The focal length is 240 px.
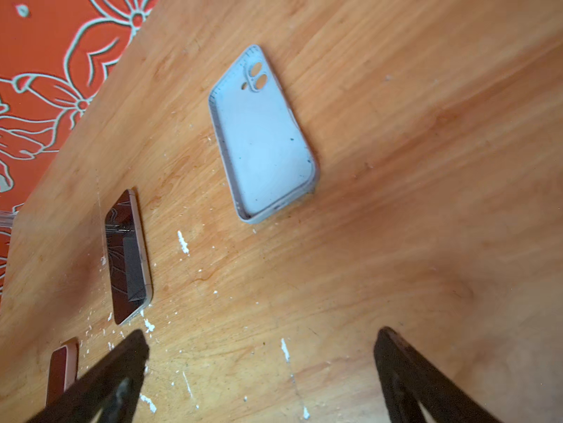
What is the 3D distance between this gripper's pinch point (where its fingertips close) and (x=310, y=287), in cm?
7.2

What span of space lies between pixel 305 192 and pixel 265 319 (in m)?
0.09

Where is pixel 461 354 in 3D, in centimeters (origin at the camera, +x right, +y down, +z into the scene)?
(8.3, 6.2, 12.0)

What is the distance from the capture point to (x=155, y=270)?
0.25 meters

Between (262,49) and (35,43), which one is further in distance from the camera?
(35,43)

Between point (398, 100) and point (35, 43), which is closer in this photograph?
point (398, 100)

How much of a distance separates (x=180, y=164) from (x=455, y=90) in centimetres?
24.8

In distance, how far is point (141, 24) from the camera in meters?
0.43

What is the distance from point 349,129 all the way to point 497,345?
13.0cm

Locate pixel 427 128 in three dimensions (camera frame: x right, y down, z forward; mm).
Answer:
(84, -45, 144)

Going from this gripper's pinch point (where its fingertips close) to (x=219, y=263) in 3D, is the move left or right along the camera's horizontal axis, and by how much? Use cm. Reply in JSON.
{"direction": "left", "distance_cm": 4.7}

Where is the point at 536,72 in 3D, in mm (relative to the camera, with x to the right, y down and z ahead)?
(123, -63, 124)

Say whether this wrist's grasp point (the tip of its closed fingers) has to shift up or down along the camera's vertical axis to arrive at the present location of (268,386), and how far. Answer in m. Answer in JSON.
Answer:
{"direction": "down", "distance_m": 0.064}

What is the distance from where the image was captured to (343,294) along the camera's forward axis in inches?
5.93

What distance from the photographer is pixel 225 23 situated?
0.878 feet

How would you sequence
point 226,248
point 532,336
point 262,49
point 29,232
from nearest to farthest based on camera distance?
point 532,336, point 226,248, point 262,49, point 29,232

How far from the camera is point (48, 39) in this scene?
0.39 metres

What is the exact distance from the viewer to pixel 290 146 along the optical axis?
0.611 feet

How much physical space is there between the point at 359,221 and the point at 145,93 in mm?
366

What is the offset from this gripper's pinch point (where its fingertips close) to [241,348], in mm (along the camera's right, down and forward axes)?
(-22, 49, 85)

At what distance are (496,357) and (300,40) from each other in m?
0.23

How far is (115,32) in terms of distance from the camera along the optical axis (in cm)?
42.3

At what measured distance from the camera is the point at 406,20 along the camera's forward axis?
0.16 metres

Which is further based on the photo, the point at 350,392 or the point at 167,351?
the point at 167,351

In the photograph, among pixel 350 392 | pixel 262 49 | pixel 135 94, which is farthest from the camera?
pixel 135 94

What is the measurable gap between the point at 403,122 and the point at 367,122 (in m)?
0.02

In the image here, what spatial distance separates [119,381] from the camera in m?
0.07
